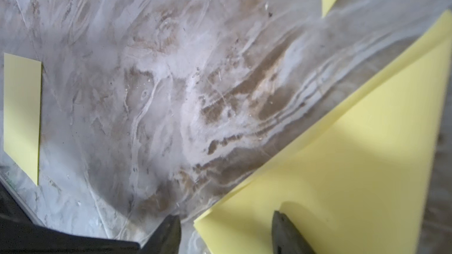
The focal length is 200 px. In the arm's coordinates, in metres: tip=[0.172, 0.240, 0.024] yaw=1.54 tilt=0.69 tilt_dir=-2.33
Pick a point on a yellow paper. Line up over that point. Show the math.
Yellow paper: at (346, 166)
Spot straight below the gripper: (241, 212)
Offset right in the picture ≈ 0.048 m
Offset up in the picture ≈ 0.030 m
Picture right, in the arm's axes = (cos(yaw), sin(yaw)) = (cos(1.54), sin(1.54)) = (0.031, 1.000)
Picture up, in the arm's axes = (-sin(yaw), cos(yaw)) = (-1.000, 0.031)
Move = offset right · picture right + offset up · picture up = 0.048 · (0.031, 1.000) + 0.030 · (-1.000, 0.031) = (-0.029, 0.049) m
New position = tip + move = (0.172, 0.240) + (-0.029, 0.049) = (0.143, 0.289) m
Length of the move = √((-0.029)² + 0.049²) = 0.057 m
Lined up already (within 0.02 m)? 0.057 ≥ 0.02, so no
